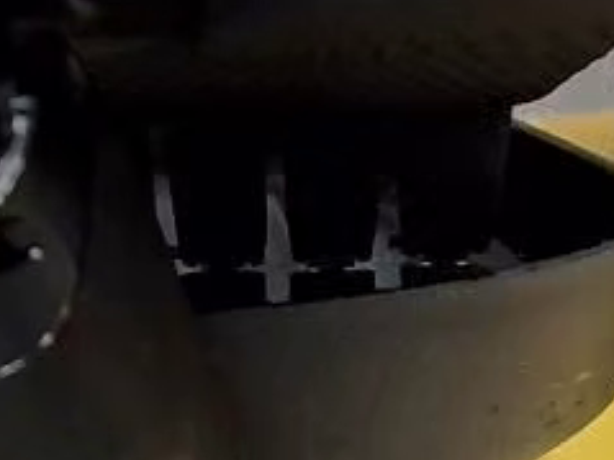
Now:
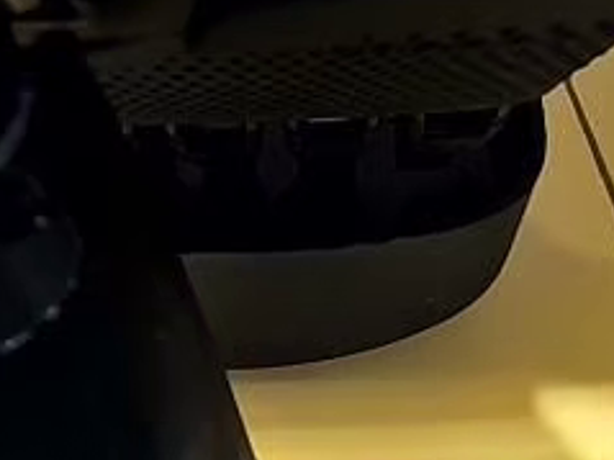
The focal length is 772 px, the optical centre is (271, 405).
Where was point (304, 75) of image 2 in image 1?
on the gripper
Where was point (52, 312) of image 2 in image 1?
on the gripper
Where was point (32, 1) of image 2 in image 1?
on the gripper
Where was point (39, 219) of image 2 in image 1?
on the gripper
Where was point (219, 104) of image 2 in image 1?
on the gripper
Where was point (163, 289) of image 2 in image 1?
on the gripper
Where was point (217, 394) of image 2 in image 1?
on the gripper
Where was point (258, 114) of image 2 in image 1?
on the gripper
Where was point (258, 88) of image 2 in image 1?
on the gripper
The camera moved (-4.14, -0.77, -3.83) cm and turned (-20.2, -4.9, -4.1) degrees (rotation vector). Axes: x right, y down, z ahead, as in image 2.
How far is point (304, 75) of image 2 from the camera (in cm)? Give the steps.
In image 1: it moves with the camera, so can't triangulate
Depth by eye ≈ 6.4 cm
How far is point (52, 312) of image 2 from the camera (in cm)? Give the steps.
In image 1: it moves with the camera, so can't triangulate
Depth by eye ≈ 5.2 cm
